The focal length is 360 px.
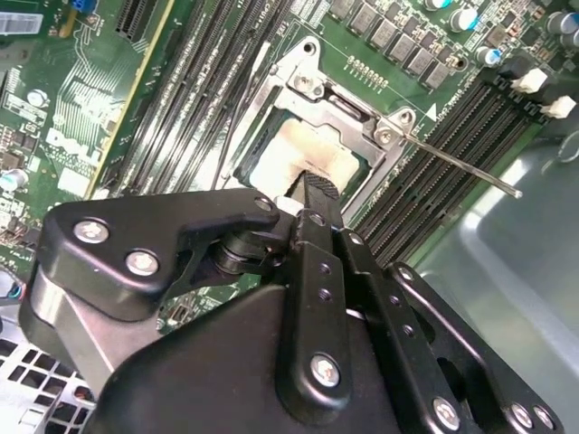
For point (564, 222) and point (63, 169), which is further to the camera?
point (63, 169)

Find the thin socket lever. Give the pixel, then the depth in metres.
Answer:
(462, 165), 0.177 metres

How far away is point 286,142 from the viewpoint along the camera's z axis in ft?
0.555

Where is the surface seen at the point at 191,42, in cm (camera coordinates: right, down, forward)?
(-4.2, -7.4, 15.3)

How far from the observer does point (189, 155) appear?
17.6 cm

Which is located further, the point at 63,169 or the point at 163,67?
the point at 63,169

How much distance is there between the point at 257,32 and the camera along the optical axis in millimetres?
153

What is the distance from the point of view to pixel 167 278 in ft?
0.237

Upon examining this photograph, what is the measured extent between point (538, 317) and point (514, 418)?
0.255 ft

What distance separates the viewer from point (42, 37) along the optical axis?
0.130 metres

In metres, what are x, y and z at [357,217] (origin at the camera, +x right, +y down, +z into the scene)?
(0.038, 0.002, 0.195)

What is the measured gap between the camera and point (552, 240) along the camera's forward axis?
153 mm

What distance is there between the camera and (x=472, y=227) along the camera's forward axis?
19.4 centimetres

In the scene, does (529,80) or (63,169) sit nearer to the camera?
(529,80)

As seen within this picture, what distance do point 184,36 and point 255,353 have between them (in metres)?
0.137

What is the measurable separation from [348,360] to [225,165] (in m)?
0.127

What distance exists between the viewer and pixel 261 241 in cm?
11.3

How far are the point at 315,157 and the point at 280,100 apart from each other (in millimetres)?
31
